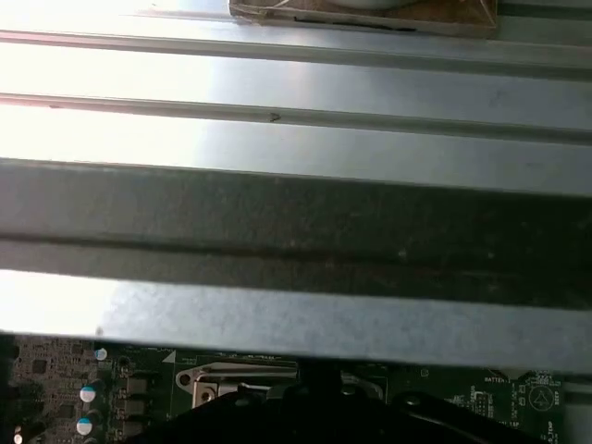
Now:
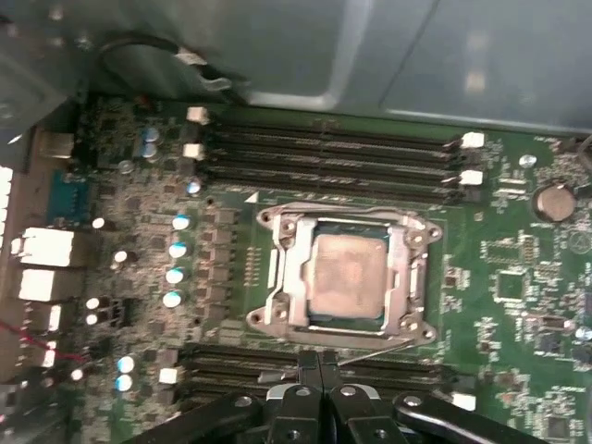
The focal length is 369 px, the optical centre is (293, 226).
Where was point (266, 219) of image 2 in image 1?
[185, 383]
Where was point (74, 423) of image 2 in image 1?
out of view
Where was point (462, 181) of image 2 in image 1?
hidden
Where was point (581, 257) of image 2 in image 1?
[542, 415]
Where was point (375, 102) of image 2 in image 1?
hidden
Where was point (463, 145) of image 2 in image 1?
hidden
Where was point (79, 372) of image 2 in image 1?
out of view
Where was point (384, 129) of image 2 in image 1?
hidden
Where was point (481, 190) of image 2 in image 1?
hidden
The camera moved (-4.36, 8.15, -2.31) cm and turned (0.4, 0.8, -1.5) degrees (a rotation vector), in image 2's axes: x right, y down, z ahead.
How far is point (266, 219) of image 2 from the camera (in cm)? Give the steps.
Same point in image 1: (185, 383)
Lens distortion: small
Without the rotation = (185, 383) rotated by (-0.4, -0.8, 1.5) degrees = (175, 384)
Shift in y = 384 - 219 = 165 px
Pixels from centre = 384 - 226 = 158 px
Depth = (focal length * move down - pixels from centre * move ahead) / shift = (369 * 8.15 - 158 * (-2.31)) / 165 = (3007.35 - (-364.98)) / 165 = 3372.33 / 165 = 20.4 cm
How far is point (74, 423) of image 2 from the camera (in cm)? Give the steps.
Same point in image 1: out of view, so can't triangulate
Depth by eye ~ 19.4 cm
